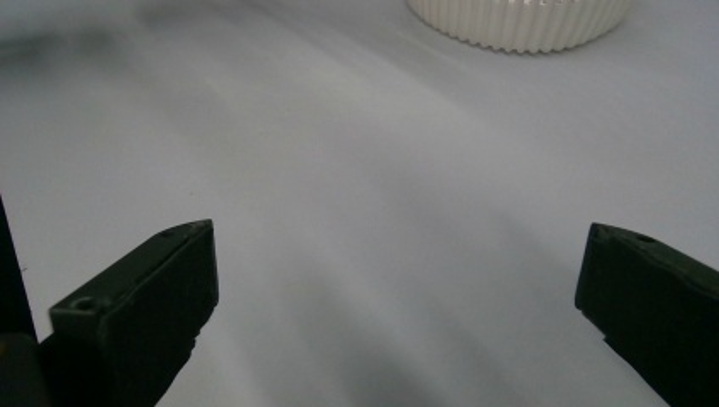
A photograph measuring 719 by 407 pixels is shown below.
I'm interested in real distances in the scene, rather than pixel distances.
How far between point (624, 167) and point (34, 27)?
1.508 feet

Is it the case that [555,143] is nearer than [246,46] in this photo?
Yes

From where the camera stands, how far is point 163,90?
9.65 inches

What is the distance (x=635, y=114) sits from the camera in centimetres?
18.1

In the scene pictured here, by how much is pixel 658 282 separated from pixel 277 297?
0.404ft

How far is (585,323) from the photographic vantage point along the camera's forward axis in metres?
0.129

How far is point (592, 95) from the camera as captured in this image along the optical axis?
0.192m

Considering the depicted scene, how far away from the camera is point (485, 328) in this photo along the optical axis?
0.436 ft

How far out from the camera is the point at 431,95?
207 mm

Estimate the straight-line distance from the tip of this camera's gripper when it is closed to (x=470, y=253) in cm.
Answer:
5.4

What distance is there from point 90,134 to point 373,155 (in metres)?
0.181

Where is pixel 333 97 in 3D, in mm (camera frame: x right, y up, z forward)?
(-15, 62, 217)

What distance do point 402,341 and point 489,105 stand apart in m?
0.132

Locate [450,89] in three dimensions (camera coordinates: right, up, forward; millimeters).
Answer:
(52, 65, 208)

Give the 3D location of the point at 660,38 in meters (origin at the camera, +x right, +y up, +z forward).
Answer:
(0.174, 0.095, 0.211)

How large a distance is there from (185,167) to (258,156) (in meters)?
0.042

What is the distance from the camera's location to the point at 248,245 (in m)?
0.166

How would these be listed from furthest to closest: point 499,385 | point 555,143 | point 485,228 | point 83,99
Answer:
point 83,99
point 555,143
point 485,228
point 499,385

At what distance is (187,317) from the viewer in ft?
0.237

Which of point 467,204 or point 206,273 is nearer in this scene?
point 206,273

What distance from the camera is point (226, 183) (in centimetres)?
18.9

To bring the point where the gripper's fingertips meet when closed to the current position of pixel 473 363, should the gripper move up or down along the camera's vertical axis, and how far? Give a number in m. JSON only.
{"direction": "down", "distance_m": 0.049}

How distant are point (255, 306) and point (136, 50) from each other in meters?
0.244

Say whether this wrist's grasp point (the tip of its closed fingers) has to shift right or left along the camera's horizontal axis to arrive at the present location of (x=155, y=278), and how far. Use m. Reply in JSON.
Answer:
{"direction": "left", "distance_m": 0.044}

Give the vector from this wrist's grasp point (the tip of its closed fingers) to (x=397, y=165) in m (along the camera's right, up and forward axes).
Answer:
(0.010, 0.025, 0.069)

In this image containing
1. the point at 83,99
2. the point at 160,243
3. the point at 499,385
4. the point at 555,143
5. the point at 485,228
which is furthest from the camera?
the point at 83,99

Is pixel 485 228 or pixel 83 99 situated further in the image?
pixel 83 99
